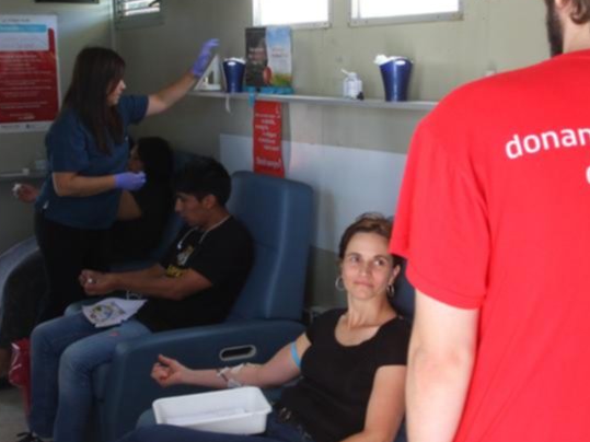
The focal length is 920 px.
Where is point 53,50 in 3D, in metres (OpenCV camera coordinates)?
(-1.28, -0.90, 4.95)

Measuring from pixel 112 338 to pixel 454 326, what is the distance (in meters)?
2.14

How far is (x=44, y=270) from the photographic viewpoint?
4.18 metres

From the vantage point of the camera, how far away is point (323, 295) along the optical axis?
344 centimetres

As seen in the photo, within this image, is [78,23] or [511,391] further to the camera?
[78,23]

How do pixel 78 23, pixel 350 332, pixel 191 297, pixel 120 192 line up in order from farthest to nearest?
pixel 78 23, pixel 120 192, pixel 191 297, pixel 350 332

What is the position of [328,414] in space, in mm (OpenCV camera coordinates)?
(81, 459, 2193)

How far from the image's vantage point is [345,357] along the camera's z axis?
7.19 ft

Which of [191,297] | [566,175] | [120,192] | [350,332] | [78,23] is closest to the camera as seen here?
[566,175]

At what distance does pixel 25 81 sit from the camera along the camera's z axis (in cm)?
494

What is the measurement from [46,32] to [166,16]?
2.79 feet

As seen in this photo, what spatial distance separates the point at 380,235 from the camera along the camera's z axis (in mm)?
2204

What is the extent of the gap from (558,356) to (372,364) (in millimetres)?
1091

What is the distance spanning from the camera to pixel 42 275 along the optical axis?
4.18m

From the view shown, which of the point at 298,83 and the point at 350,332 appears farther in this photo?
the point at 298,83

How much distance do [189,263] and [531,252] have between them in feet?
7.46

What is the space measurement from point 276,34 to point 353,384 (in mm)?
1776

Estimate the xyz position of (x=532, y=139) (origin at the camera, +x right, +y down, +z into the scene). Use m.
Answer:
(0.26, -0.09, 1.01)

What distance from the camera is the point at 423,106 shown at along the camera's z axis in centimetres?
263

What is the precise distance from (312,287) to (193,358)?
2.21ft

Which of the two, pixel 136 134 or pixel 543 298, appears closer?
pixel 543 298

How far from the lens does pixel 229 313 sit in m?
3.28

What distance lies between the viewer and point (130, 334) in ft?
10.1
